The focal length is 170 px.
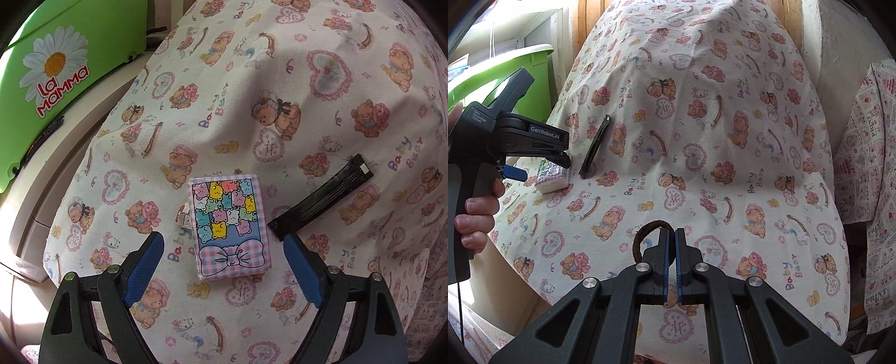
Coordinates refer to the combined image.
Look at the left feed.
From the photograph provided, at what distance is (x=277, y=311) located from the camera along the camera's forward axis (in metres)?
0.118

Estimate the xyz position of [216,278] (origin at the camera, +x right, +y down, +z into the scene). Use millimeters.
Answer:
(-4, 63, 106)

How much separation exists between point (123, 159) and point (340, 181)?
196mm

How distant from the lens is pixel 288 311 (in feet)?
0.385

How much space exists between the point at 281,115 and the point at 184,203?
108 mm

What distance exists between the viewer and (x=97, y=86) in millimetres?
195

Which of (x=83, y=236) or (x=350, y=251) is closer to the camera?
(x=83, y=236)

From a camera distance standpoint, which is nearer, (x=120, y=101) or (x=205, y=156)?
(x=205, y=156)

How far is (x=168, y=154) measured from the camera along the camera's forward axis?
138 millimetres

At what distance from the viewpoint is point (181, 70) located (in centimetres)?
14.9

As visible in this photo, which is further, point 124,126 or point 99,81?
point 99,81

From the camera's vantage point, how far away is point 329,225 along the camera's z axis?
141mm

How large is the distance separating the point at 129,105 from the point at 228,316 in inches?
9.64

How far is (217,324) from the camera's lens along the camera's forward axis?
0.358ft

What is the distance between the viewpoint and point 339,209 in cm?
12.8

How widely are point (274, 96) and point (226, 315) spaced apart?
172 millimetres

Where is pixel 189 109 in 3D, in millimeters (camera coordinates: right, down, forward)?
(-29, -67, 137)
